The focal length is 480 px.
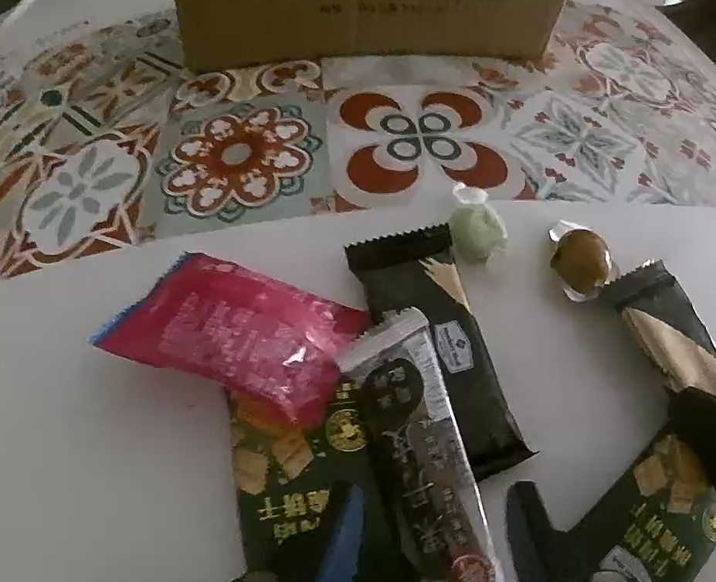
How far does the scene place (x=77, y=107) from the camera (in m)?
0.27

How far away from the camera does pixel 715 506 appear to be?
0.12 metres

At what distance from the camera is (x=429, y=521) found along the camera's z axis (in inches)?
4.57

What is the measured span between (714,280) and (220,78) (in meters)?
0.30

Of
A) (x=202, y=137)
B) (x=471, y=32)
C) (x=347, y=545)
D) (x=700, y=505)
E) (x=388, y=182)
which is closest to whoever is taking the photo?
(x=347, y=545)

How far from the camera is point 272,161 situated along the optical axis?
0.720 ft

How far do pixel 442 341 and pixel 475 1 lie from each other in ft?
0.70

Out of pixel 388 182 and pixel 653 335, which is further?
pixel 388 182

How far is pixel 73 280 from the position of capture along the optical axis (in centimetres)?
18.8

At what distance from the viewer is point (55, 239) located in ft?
0.66

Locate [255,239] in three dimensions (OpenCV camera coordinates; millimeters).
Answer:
(-43, -22, 194)

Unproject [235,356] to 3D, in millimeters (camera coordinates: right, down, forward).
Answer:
(-36, 18, 135)

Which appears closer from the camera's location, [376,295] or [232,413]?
[232,413]

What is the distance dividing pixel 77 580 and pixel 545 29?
0.37 m

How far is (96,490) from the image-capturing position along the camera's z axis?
138mm

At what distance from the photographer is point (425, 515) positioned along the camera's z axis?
0.12m

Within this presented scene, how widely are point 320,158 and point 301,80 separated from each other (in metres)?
0.07

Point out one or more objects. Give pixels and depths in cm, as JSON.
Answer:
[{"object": "pink bag", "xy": [238, 343], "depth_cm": 13.8}, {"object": "green pack", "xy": [283, 475], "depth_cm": 13.1}, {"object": "long dark bar", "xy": [430, 467], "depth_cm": 12.1}, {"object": "flowery mat", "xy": [238, 157], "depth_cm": 22.3}]
